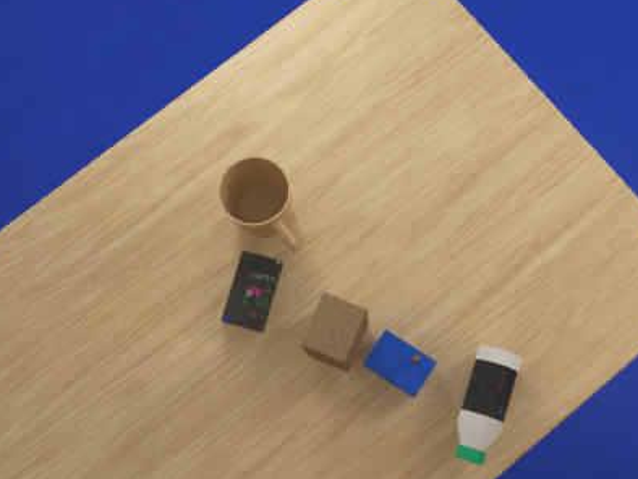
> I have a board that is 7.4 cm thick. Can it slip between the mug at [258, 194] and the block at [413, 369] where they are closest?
Yes.
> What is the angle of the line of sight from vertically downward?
15 deg.
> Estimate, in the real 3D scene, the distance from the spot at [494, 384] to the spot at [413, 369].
8.6 cm.
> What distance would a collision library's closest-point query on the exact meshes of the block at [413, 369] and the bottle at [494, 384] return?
3.8 cm.
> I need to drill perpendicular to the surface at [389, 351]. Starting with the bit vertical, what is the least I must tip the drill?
0 deg.
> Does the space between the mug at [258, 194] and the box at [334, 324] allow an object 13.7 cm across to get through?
No.
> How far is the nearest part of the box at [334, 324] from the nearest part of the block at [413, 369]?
1.3 cm.
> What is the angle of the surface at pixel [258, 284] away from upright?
90 deg.
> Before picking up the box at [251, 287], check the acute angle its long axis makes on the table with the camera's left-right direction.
74 deg.
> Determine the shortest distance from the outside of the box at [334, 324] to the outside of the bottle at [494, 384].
12.0 cm.
